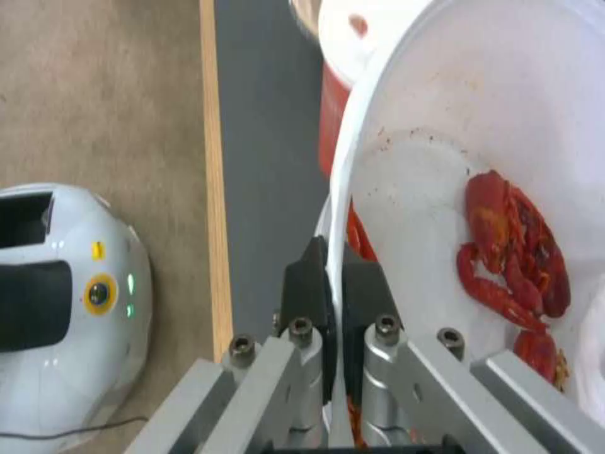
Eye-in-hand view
[request] How far away from the viewer does point x=182, y=68 sit?
[reply] 1.299 m.
[request] Could you tell me how far apart point x=496, y=179 and point x=182, y=68 really are?
[reply] 1.364 m.
[request] What's the depth of point x=445, y=53 in this frame?
[reply] 0.162 m.
[request] Give the 3D distance separating point x=401, y=204 and point x=84, y=52.
[reply] 1.564 m.
[request] Point x=120, y=348 vs point x=471, y=139, which is nearer the lens?
[reply] Point x=471, y=139.
[request] Point x=120, y=348 and point x=471, y=139: distance?
[reply] 0.966 m.
